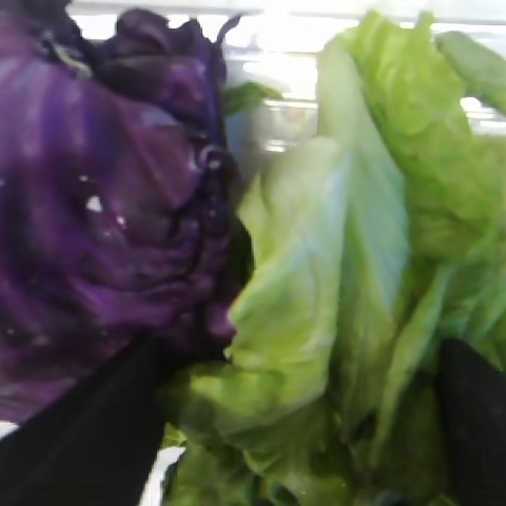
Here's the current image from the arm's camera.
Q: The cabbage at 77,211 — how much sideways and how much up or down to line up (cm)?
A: left by 4.1 centimetres; up by 4.4 centimetres
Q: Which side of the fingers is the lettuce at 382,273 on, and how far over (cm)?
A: right by 1.6 centimetres
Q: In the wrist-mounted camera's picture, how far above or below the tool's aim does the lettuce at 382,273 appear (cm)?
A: up by 3.1 centimetres
